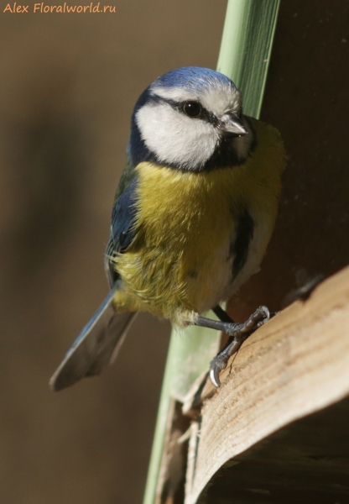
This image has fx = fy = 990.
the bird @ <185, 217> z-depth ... 25.2 cm.
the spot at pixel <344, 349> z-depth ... 17.1 cm.
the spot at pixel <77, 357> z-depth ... 31.4 cm.
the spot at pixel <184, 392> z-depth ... 29.0 cm.
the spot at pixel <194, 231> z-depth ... 25.1 cm.
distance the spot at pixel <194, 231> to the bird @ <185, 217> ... 0.4 cm.
